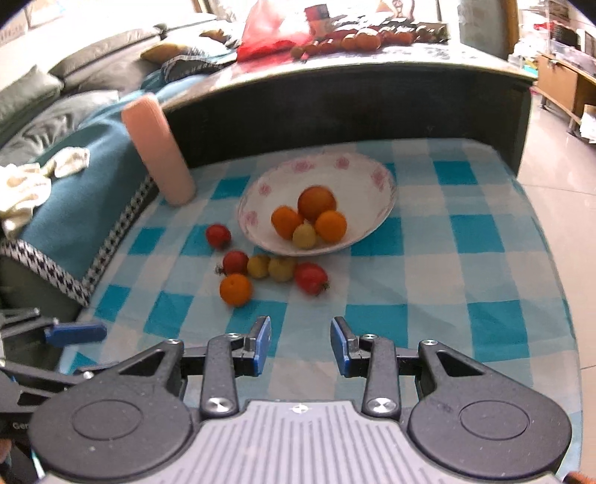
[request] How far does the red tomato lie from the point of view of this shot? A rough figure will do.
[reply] Around 25 centimeters
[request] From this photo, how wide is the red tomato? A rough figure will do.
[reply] Around 3 centimeters
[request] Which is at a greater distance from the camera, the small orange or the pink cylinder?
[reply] The pink cylinder
